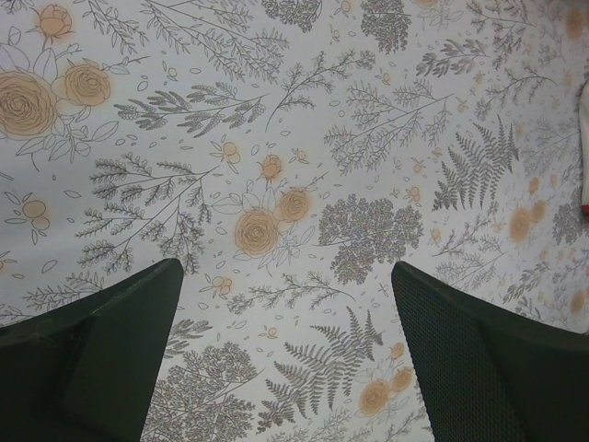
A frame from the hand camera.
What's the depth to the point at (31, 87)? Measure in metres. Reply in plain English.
In this image, the depth of the point at (31, 87) is roughly 0.222 m.
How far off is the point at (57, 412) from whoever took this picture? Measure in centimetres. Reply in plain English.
The range from the camera to the point at (57, 412) is 7.2 cm.
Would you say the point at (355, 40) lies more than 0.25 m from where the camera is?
Yes.
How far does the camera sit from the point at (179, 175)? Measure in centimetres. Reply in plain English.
The z-distance from the camera to the point at (179, 175) is 26.9 cm.
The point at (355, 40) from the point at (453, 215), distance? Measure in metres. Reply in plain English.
The direct distance between the point at (355, 40) and the point at (453, 215) works out to 0.218 m.
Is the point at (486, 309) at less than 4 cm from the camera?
No.
